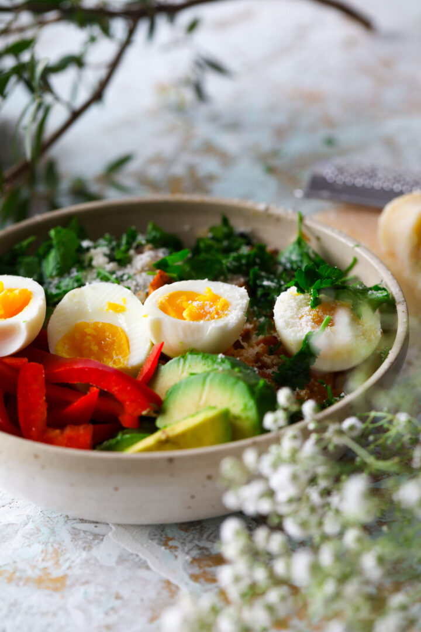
<question>How about the halved hard-boiled egg at pixel (336, 334), does it exceed 20 mm across?</question>
<answer>Yes</answer>
<question>How about the second halved egg at pixel (196, 315), does it exceed 50 mm across?</question>
<answer>No</answer>
<question>Pick the farther one: the thin brown twig at pixel (74, 114) or the halved hard-boiled egg at pixel (336, 334).</question>
<answer>The thin brown twig</answer>
<question>Estimate the real-world distance between the thin brown twig at pixel (74, 114) and the avocado slice at pixel (221, 395).</question>
<answer>Around 350 mm</answer>
<question>Would you mind estimating how wide the thin brown twig at pixel (74, 114) is?</question>
<answer>Around 6 mm</answer>
<question>Depth reading at the avocado slice at pixel (221, 395)?</question>
<answer>Around 422 mm</answer>
